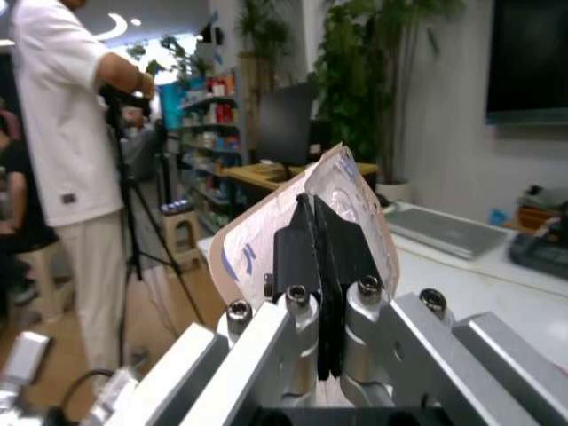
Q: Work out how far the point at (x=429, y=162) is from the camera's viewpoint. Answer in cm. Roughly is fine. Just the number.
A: 282
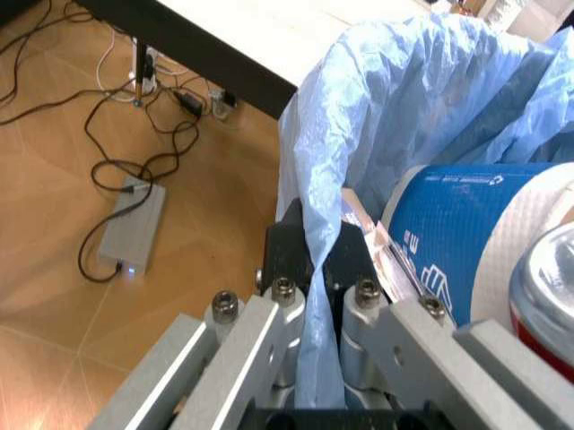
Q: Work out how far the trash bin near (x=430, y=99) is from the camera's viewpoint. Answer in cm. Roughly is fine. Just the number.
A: 15
